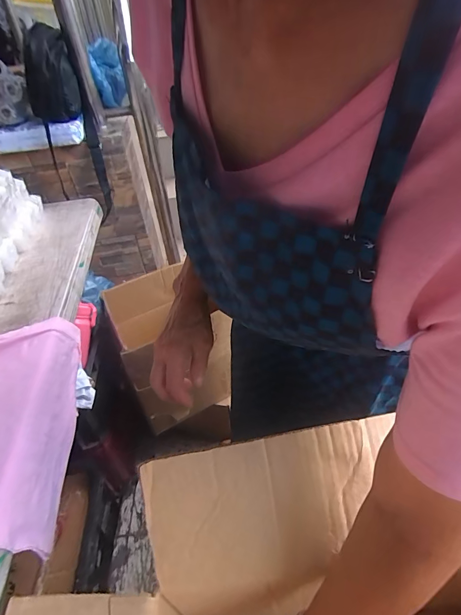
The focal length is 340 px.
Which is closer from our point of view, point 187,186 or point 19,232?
point 187,186

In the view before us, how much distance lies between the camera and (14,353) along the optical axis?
496 millimetres

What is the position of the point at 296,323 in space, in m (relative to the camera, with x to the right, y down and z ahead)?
(0.041, 0.010, 0.213)

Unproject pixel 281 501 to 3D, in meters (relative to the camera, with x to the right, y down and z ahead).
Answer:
(0.048, 0.184, 0.321)

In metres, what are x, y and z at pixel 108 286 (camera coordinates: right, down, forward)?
(-0.348, -0.062, 0.974)

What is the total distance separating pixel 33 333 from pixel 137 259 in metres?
0.692

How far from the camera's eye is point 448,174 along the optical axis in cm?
12.0

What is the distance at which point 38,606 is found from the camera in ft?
1.010

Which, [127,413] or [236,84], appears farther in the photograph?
[127,413]

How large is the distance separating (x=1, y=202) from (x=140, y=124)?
519 millimetres

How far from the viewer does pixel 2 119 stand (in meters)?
0.854

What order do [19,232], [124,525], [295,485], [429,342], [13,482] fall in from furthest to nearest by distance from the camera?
[124,525] → [19,232] → [13,482] → [295,485] → [429,342]

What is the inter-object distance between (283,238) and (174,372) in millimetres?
260

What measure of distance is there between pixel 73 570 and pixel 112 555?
8.5cm

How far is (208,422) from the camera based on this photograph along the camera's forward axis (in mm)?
1187

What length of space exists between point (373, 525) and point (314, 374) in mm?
157

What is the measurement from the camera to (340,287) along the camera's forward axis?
0.173 metres

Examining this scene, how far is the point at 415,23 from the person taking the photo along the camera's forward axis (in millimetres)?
108

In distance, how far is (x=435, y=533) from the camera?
0.203 meters

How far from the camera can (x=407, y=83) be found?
0.116 m

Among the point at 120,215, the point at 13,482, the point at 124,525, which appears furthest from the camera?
the point at 120,215

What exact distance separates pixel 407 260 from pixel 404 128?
0.162ft
